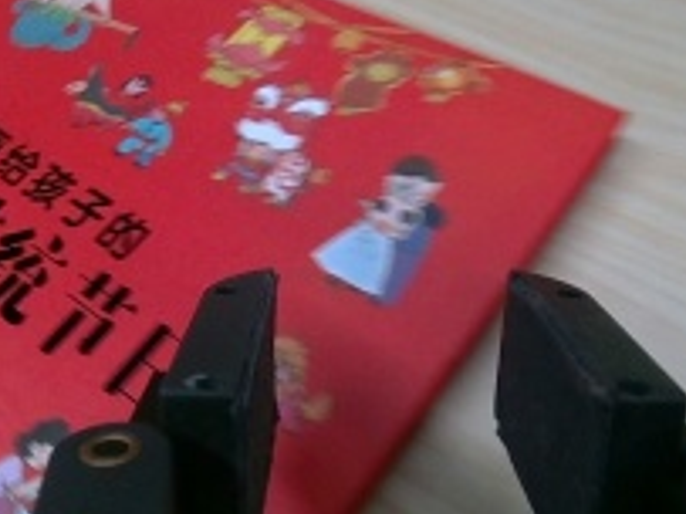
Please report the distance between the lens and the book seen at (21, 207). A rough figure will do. 6 inches.
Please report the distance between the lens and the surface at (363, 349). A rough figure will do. 5 inches.
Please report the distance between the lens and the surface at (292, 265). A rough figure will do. 5 inches.
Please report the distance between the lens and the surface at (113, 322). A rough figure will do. 5 inches.
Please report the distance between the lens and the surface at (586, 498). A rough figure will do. 3 inches.
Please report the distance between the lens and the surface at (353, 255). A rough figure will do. 5 inches.
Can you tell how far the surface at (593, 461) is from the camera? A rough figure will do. 3 inches.
